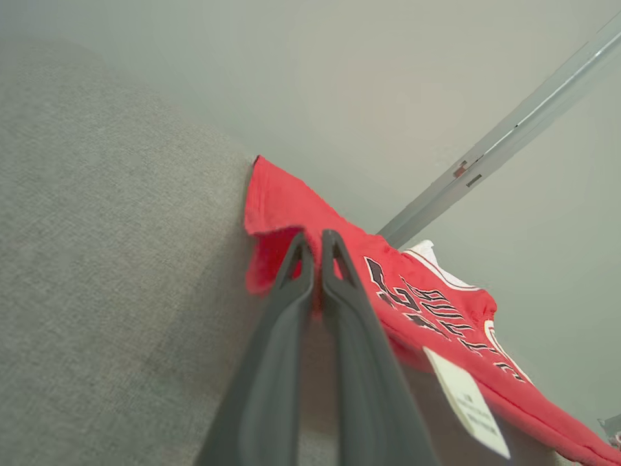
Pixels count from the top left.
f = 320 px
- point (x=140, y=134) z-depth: 26.5 centimetres
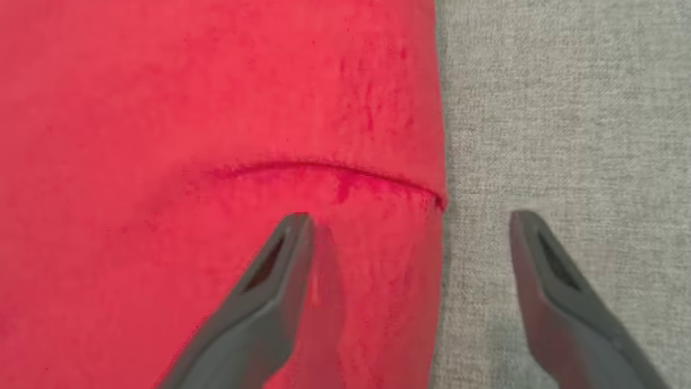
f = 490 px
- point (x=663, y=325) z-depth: 12.1 centimetres
